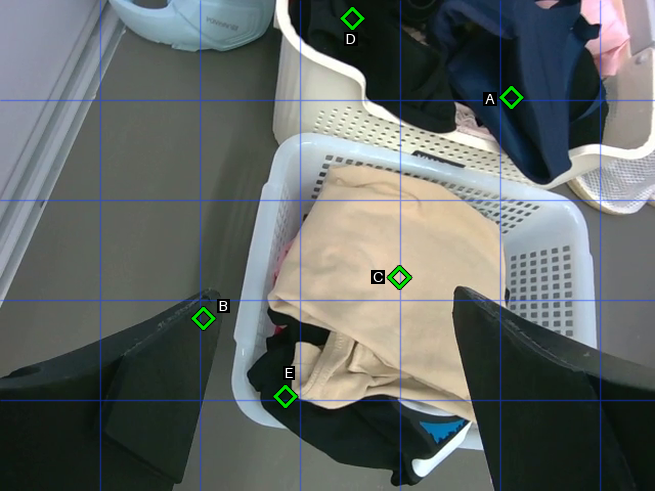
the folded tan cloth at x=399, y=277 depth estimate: 371 millimetres
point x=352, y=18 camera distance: 311 millimetres
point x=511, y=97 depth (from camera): 310 millimetres
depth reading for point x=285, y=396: 314 millimetres
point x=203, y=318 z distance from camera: 130 millimetres
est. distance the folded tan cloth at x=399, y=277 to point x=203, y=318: 263 millimetres
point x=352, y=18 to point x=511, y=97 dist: 139 millimetres
